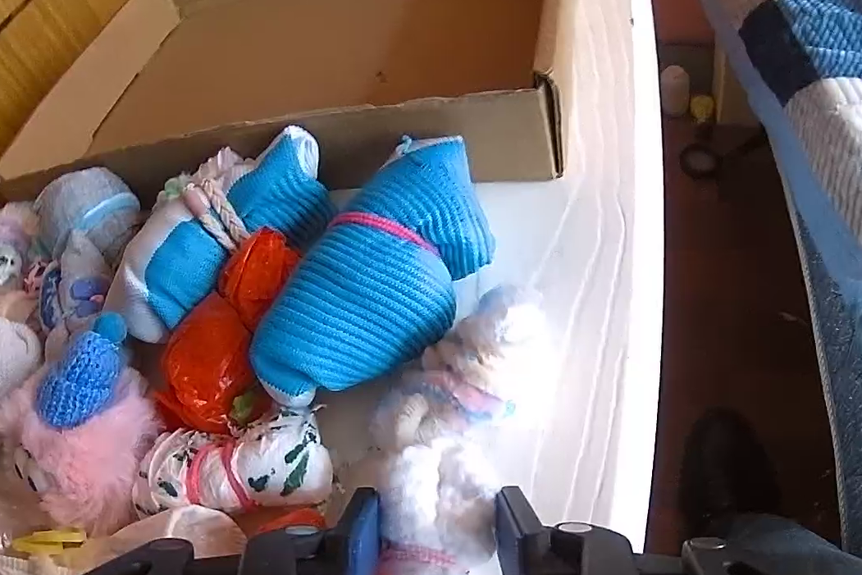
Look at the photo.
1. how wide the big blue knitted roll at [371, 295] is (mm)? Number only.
47
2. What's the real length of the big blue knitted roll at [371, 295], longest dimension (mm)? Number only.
90
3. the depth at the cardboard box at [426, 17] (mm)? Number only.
303
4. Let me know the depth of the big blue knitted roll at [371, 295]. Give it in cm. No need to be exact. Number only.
17
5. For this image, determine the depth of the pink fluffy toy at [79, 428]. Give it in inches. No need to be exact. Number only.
7
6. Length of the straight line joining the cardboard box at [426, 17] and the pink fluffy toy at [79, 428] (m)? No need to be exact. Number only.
0.27
